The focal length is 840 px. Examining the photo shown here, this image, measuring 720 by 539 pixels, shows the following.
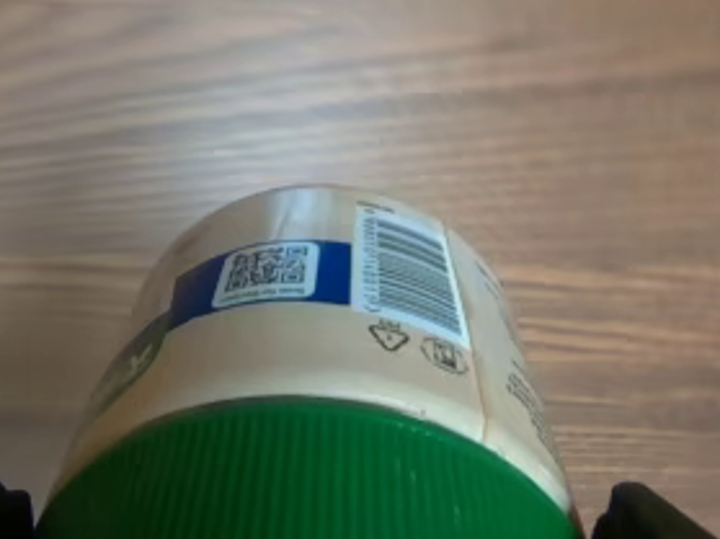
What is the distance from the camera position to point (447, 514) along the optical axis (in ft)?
0.254

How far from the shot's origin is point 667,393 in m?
0.480

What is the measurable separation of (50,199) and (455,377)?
340 mm

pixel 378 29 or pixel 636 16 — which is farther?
pixel 636 16

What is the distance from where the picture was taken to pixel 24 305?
390 mm

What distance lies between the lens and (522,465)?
90 millimetres

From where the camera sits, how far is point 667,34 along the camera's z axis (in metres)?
0.472

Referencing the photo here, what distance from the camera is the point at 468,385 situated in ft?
0.311

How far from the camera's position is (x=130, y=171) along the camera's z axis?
40.0 cm

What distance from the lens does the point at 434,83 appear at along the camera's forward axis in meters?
0.439

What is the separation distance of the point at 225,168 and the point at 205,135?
0.76 inches

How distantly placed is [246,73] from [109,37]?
0.226 feet

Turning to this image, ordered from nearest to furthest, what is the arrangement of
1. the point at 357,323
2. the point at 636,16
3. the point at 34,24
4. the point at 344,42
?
the point at 357,323 → the point at 34,24 → the point at 344,42 → the point at 636,16

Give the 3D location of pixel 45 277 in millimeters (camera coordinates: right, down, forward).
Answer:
(-151, 4, 392)

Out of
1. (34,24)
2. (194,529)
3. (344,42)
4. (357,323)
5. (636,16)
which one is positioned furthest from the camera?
(636,16)

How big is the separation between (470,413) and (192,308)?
3.5 centimetres

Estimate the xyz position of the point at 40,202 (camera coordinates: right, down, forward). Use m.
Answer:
(-0.153, -0.032, 0.390)

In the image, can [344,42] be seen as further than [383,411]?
Yes

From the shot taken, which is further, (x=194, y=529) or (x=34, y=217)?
(x=34, y=217)

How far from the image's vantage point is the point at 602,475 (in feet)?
1.546

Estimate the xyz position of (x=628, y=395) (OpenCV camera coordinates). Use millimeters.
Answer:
(146, 69, 474)

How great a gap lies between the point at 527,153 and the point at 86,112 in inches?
9.03

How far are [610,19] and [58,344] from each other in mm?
337
